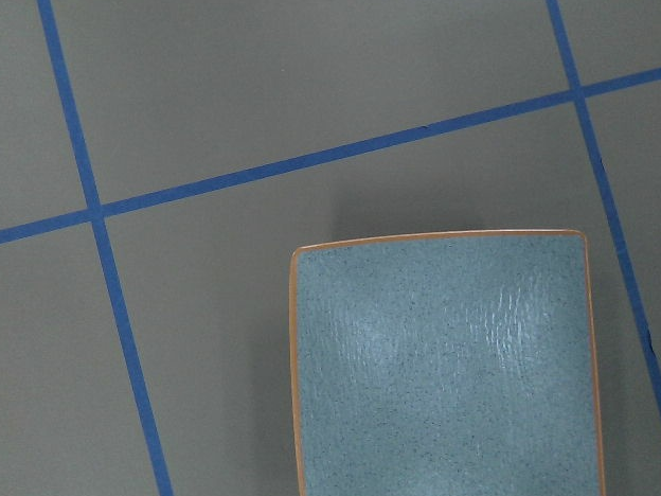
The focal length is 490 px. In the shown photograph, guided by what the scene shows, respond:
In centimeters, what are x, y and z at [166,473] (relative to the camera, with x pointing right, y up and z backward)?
(-12.6, -17.4, -37.7)

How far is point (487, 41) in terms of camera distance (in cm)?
41.2

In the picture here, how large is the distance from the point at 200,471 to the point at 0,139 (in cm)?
30.0

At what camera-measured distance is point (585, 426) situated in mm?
339

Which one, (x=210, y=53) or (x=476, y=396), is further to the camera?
(x=210, y=53)

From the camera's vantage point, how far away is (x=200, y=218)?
0.39m

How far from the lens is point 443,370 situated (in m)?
0.34

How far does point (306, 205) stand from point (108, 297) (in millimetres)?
170

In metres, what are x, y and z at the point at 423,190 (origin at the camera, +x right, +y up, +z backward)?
(0.076, 0.047, -0.402)

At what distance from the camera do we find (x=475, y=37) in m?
0.41

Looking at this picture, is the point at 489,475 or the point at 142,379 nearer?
the point at 489,475

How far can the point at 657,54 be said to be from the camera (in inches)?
16.64

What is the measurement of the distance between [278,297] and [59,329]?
0.552ft

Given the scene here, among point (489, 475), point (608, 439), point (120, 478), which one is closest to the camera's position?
point (489, 475)

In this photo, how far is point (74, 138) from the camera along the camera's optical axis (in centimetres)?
38.4

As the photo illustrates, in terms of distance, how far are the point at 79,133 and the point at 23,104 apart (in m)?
0.05

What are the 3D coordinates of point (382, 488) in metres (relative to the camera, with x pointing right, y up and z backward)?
(0.035, -0.160, -0.326)

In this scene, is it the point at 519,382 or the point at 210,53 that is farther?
the point at 210,53

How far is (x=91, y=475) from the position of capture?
37.3 cm

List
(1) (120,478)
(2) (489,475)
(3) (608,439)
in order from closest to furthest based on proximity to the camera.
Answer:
(2) (489,475)
(1) (120,478)
(3) (608,439)

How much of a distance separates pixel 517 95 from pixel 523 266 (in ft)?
0.51

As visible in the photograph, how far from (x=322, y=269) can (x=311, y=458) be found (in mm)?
125

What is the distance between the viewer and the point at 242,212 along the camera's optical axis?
0.39 meters
